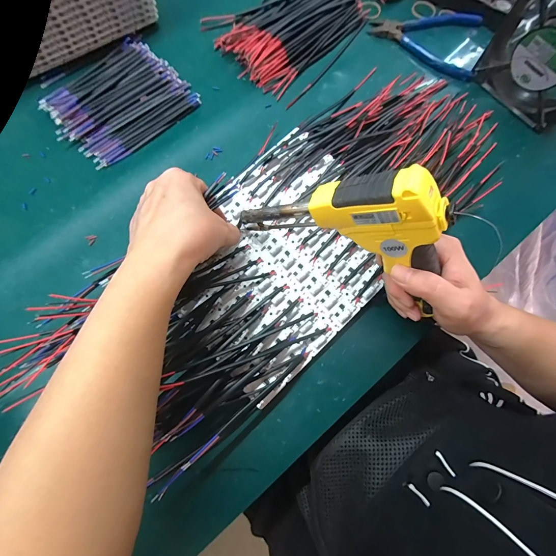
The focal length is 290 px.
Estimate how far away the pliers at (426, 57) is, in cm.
40.0
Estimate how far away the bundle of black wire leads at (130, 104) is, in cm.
36.4
